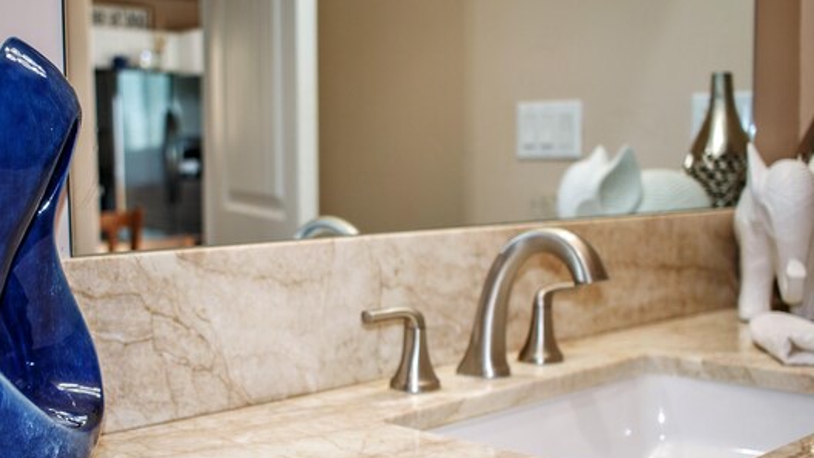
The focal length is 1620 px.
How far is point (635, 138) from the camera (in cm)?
188.2
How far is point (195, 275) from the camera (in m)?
1.407
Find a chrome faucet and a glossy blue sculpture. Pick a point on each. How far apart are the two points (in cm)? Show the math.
Chrome faucet: pixel (501, 286), depth: about 154.5 cm
Glossy blue sculpture: pixel (8, 298), depth: about 124.5 cm
Gap across the image: about 41.3 cm
Depth gap = 154.5 - 124.5 = 30.0 cm
Straight-line distance = sqrt(gap across the image^2 + depth gap^2) = sqrt(41.3^2 + 30.0^2) = 51.0 cm
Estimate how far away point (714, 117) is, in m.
1.968
